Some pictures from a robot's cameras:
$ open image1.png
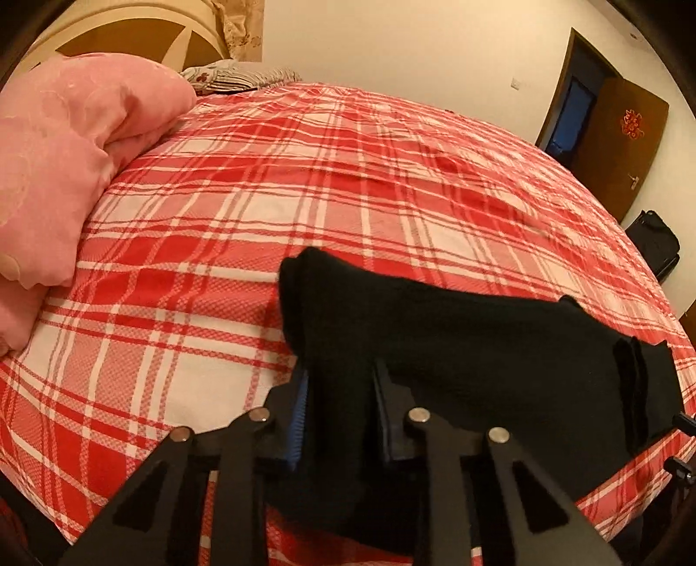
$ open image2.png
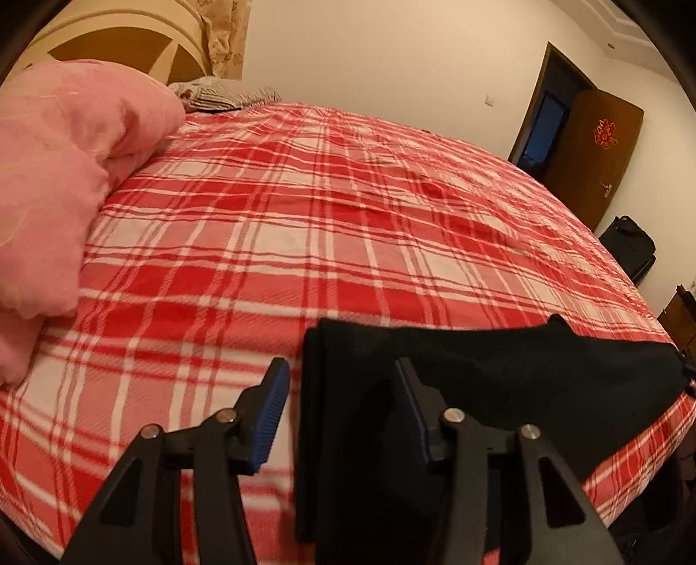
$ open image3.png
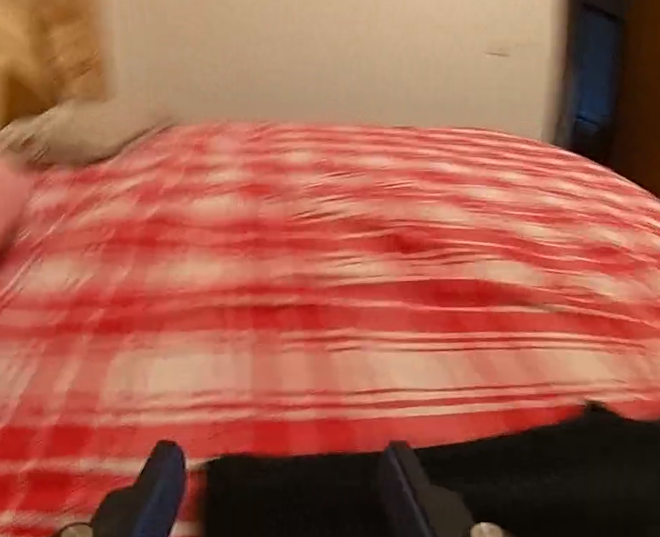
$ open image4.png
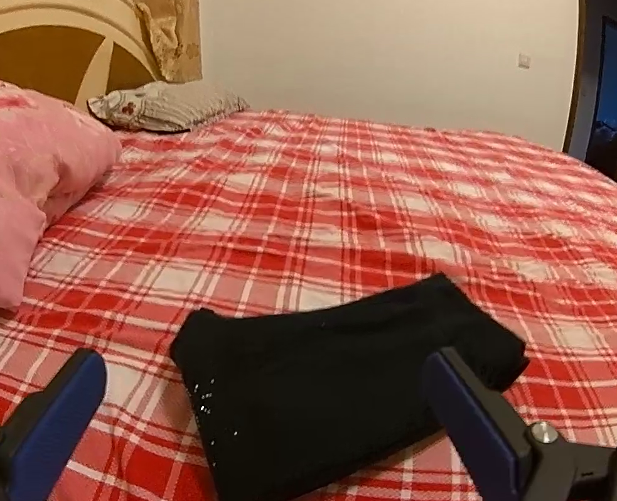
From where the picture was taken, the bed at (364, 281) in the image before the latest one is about 0.412 m away.
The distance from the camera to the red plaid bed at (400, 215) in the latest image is 0.628 m.
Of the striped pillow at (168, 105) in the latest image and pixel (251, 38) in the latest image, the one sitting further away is pixel (251, 38) in the latest image.
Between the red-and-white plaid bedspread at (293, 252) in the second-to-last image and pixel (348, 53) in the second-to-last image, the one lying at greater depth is pixel (348, 53) in the second-to-last image.
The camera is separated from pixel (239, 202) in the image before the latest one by 0.587 m.
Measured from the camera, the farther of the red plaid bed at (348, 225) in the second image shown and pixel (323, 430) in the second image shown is the red plaid bed at (348, 225) in the second image shown.
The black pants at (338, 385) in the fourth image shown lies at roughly 0.294 m from the camera.
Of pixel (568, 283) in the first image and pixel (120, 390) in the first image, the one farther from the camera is pixel (568, 283) in the first image.
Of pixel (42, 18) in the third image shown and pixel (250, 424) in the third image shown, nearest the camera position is pixel (250, 424) in the third image shown.
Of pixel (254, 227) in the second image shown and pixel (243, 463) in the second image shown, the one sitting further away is pixel (254, 227) in the second image shown.
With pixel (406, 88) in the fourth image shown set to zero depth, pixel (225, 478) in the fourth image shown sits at -1.946 m.
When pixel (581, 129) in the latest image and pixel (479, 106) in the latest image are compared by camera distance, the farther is pixel (581, 129) in the latest image.
